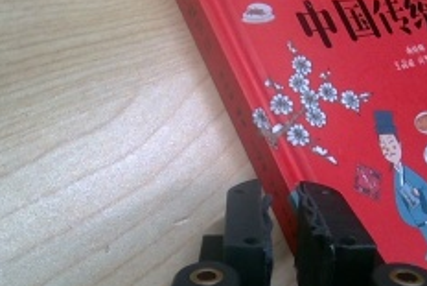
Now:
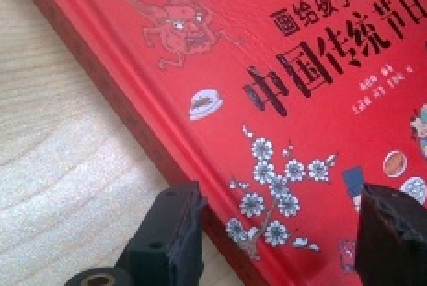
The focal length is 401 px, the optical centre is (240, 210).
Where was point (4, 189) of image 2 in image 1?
[101, 150]
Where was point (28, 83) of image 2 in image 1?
[109, 54]
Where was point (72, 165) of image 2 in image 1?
[156, 127]
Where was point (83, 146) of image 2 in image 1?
[163, 110]
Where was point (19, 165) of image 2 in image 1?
[110, 128]
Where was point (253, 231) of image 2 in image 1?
moved
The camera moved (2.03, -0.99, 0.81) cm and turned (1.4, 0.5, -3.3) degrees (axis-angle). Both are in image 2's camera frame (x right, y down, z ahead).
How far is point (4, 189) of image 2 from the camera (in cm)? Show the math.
Match in image 1: (101, 150)
Lens distortion: small
With the camera's turn undone = (101, 150) rotated by (-1.4, -0.5, 3.3) degrees = (101, 152)
Disparity in x = 101 - 4 = 97 px
Pixels from centre = 101 - 240 = -139 px
Depth = (focal length * move right - pixels from centre * move ahead) / disparity = (401 * 2.03 - (-139) * 0.81) / 97 = (814.03 - (-112.59)) / 97 = 926.62 / 97 = 9.6 cm
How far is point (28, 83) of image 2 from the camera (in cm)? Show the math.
Match in image 1: (109, 54)
Lens distortion: small
With the camera's turn undone = (109, 54) rotated by (-1.4, -0.5, 3.3) degrees = (115, 57)
Disparity in x = 115 - 28 = 87 px
Pixels from centre = 115 - 240 = -125 px
Depth = (focal length * move right - pixels from centre * move ahead) / disparity = (401 * 2.03 - (-125) * 0.81) / 87 = (814.03 - (-101.25)) / 87 = 915.28 / 87 = 10.5 cm
